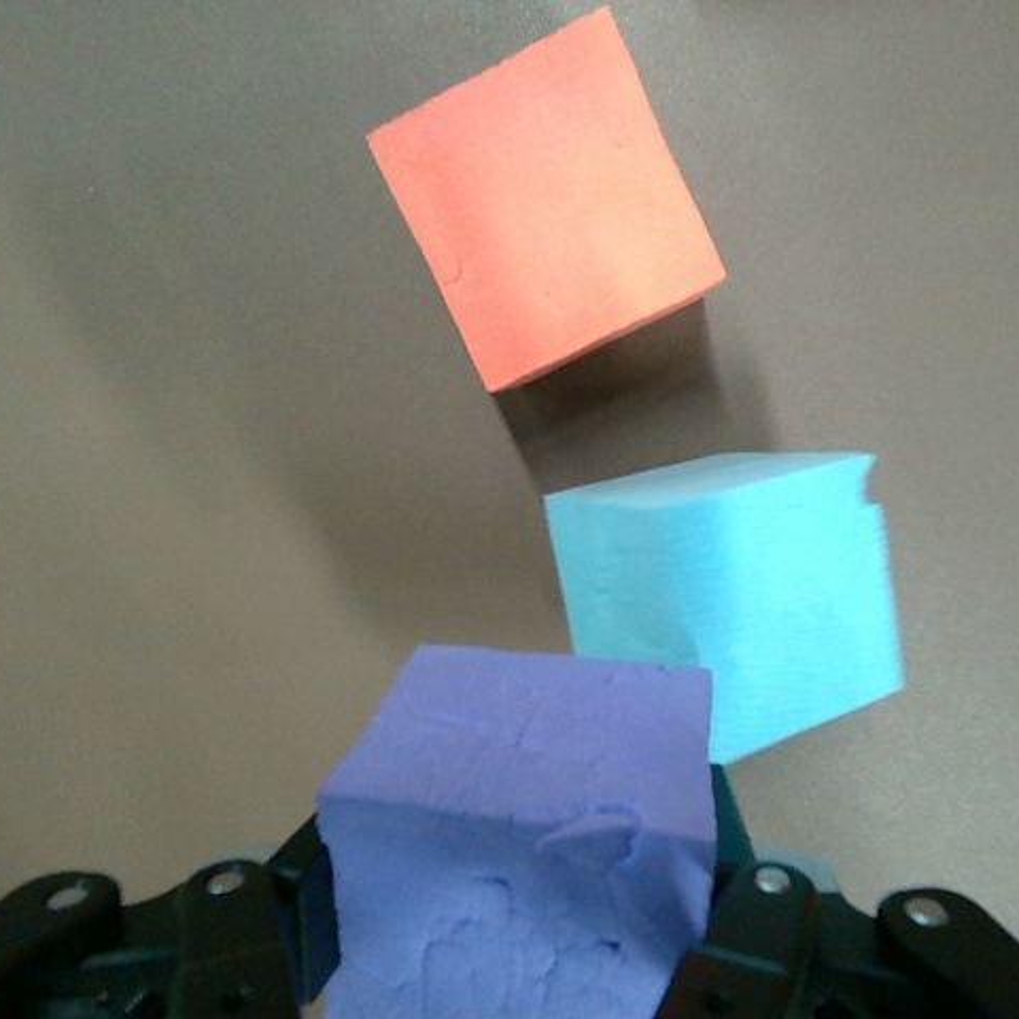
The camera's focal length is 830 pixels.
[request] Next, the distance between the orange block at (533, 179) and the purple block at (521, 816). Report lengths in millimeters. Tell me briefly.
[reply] 129 millimetres or so.
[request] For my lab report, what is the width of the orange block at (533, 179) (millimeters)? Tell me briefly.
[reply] About 56 millimetres.
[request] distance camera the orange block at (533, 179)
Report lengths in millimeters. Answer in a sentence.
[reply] The camera is 176 millimetres from the orange block at (533, 179).
